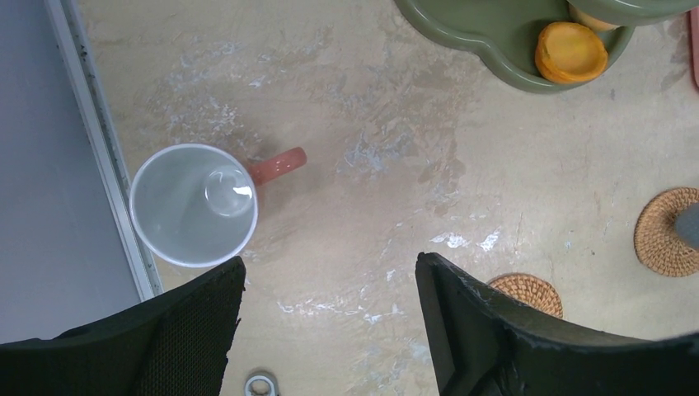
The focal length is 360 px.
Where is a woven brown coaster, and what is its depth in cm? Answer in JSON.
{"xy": [663, 252], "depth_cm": 37.8}
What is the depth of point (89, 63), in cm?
30.8
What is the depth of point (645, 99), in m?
0.357
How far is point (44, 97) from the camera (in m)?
0.305
